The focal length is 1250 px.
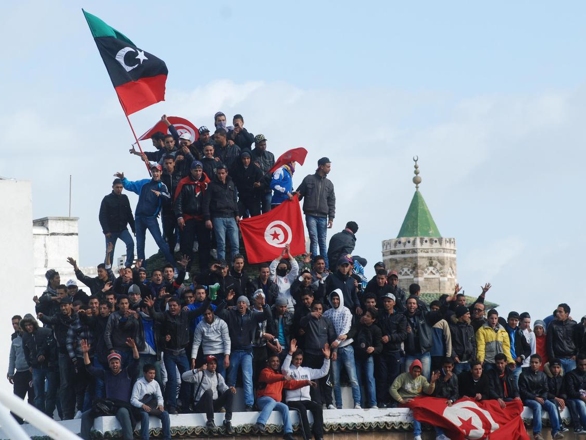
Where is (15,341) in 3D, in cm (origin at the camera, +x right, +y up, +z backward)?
(-467, -204, -2113)

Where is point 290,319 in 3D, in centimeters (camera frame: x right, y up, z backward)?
(-3, -161, -2030)

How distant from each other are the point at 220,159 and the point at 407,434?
6058 millimetres

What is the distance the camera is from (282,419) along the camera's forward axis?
64.3ft

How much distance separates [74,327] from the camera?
64.4ft

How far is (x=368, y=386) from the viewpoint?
20.3 m

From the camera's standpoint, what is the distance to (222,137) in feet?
74.6

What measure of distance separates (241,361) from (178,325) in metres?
1.22

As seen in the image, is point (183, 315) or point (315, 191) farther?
point (315, 191)

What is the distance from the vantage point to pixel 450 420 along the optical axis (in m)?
20.0

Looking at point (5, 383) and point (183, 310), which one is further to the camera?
point (5, 383)

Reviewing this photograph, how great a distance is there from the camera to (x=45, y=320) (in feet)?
66.3

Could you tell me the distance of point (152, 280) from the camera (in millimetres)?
20380

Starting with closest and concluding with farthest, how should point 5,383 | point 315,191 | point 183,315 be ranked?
point 183,315 < point 315,191 < point 5,383

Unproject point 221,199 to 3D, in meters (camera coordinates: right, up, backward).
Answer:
(-1.25, 0.36, -21.74)

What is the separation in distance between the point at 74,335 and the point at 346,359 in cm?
432

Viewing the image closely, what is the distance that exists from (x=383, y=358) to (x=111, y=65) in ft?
28.6

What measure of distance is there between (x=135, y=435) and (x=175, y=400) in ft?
2.87

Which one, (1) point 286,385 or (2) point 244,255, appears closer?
(1) point 286,385

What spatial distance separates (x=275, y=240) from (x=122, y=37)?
5.52m

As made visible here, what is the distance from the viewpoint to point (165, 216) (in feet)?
74.7

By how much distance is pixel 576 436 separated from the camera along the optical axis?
21054 millimetres

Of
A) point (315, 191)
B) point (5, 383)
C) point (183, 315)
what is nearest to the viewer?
point (183, 315)
